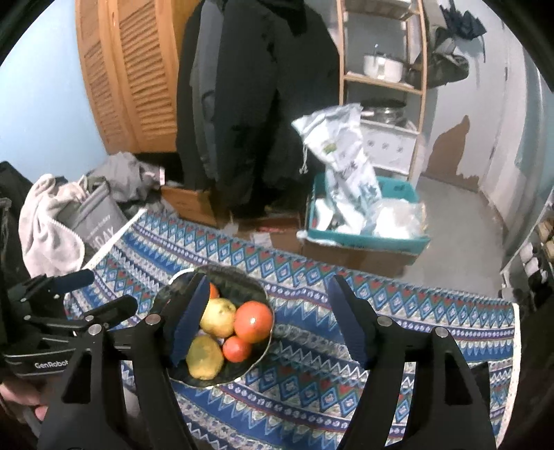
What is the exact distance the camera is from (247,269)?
446 millimetres

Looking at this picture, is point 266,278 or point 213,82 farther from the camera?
point 213,82

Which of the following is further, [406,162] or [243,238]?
[243,238]

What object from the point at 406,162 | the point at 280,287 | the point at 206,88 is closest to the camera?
the point at 280,287

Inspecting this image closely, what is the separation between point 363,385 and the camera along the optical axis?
0.826ft

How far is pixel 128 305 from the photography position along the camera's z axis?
133 millimetres

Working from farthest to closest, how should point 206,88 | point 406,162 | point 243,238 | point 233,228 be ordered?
point 233,228, point 243,238, point 406,162, point 206,88

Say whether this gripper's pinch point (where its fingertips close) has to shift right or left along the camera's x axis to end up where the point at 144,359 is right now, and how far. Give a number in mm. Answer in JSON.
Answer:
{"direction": "left", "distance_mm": 41}

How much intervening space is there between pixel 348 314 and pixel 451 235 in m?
1.287

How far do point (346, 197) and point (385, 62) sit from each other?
1.623 feet

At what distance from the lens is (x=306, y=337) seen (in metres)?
0.313

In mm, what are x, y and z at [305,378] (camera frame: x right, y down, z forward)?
(58, 240, 266)

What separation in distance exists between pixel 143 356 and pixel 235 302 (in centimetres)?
36.4

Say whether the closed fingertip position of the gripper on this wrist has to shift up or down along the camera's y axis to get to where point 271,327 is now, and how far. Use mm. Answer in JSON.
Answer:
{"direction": "down", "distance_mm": 119}

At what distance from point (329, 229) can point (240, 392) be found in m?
0.471

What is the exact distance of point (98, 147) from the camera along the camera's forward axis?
0.930 m

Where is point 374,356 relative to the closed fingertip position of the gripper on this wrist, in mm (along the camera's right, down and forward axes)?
(35, 9, -73)

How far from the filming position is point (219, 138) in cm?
54.3

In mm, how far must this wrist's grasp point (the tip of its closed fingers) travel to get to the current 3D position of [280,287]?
295

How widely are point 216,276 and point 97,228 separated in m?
0.502

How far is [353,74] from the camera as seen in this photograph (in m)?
0.567

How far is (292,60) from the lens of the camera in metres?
0.457

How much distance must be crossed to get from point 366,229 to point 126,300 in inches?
22.14

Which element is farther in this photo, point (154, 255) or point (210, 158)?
point (210, 158)

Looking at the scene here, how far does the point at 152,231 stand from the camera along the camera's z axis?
0.550 metres

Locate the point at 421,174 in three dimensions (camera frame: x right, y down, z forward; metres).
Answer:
(1.197, -0.386, 1.322)

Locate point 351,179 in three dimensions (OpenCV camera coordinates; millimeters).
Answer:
(230, -121, 544)
